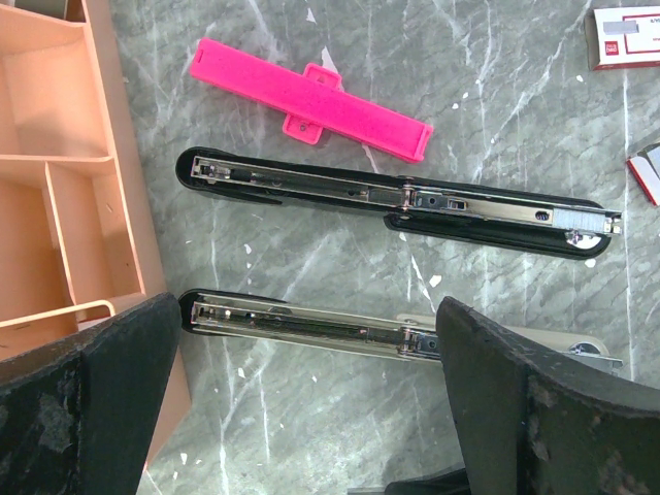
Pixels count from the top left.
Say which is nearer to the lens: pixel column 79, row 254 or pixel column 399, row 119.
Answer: Pixel column 79, row 254
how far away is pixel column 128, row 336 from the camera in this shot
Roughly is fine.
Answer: 11 centimeters
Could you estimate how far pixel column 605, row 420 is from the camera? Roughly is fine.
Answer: 6 centimeters
